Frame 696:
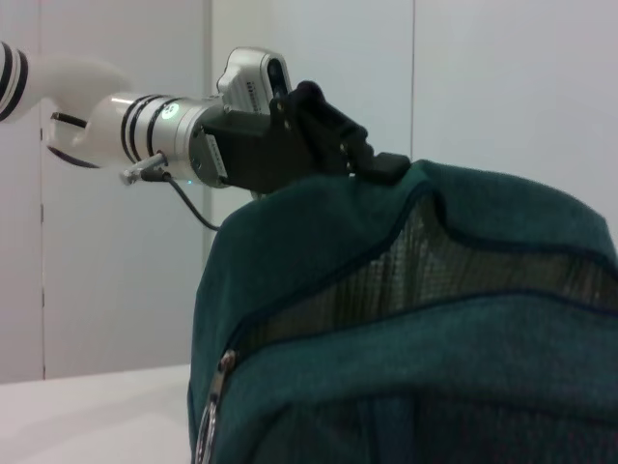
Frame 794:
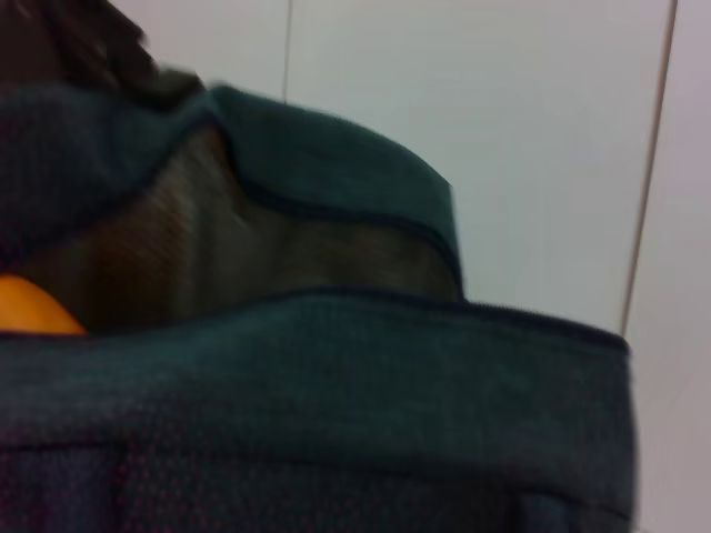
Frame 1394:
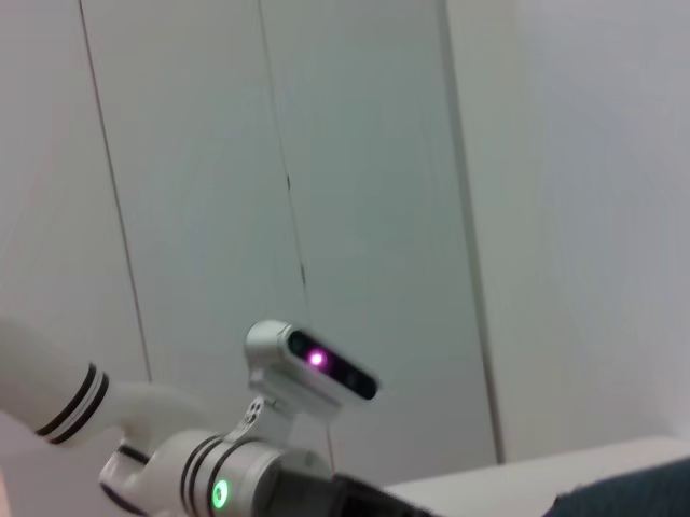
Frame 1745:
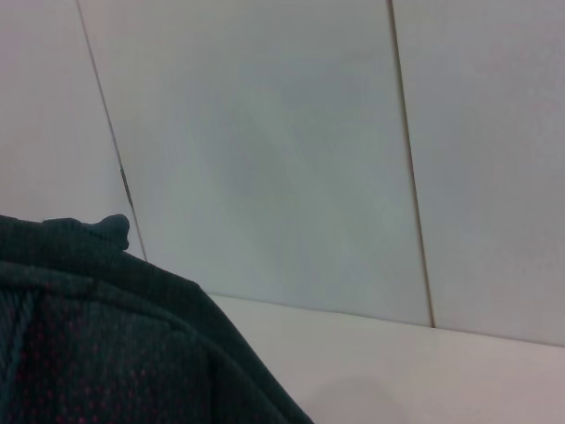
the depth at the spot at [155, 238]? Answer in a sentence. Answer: Looking through the camera, the spot at [155, 238] is about 24 in away.
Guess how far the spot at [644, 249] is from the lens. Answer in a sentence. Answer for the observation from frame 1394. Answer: The picture puts the spot at [644, 249] at a depth of 27 in.
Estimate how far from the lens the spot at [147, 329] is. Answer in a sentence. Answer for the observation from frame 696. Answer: Looking through the camera, the spot at [147, 329] is about 49 in away.
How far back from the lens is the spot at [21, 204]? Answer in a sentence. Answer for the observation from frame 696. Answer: The estimated depth of the spot at [21, 204] from the camera is 43 in.
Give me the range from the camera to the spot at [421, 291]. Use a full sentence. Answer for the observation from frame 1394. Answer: The distance from the camera to the spot at [421, 291] comes out to 47 in.
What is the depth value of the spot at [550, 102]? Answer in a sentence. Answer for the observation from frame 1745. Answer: The spot at [550, 102] lies at roughly 13 in from the camera.
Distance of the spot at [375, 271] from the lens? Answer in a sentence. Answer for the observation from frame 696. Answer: The spot at [375, 271] lies at roughly 10 in from the camera.
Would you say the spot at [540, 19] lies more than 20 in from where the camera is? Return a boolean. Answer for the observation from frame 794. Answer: False
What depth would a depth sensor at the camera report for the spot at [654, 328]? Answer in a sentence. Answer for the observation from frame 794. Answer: The picture puts the spot at [654, 328] at a depth of 15 in.
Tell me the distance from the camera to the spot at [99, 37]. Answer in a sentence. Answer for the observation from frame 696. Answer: The picture puts the spot at [99, 37] at a depth of 44 in.
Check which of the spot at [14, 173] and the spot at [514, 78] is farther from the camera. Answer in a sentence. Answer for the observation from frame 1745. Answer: Comparing the spot at [14, 173] with the spot at [514, 78], the object at greater depth is the spot at [14, 173].
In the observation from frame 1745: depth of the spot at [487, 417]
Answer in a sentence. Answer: Looking through the camera, the spot at [487, 417] is about 13 in away.
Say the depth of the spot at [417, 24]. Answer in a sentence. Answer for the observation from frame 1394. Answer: The z-distance from the camera to the spot at [417, 24] is 44 in.
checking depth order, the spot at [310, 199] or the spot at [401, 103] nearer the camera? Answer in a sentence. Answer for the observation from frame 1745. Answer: Of the spot at [310, 199] and the spot at [401, 103], the shallower in depth is the spot at [401, 103].
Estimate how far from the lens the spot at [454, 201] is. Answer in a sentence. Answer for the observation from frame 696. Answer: The range from the camera to the spot at [454, 201] is 10 in.
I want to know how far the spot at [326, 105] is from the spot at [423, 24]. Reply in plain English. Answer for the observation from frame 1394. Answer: Straight-line distance, the spot at [326, 105] to the spot at [423, 24]: 9 in.
